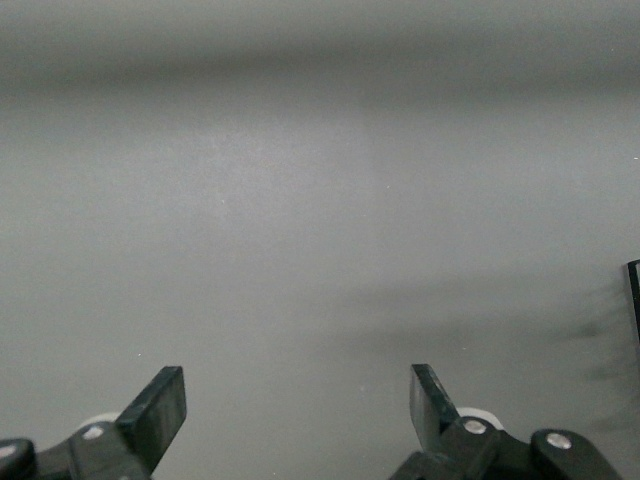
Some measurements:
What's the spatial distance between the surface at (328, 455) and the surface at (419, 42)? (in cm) 59.7 cm
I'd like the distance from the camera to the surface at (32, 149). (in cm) 53.0 cm
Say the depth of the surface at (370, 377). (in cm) 55.5 cm
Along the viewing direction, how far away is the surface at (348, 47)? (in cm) 52.2 cm
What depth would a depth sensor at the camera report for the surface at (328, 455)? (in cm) 56.3 cm
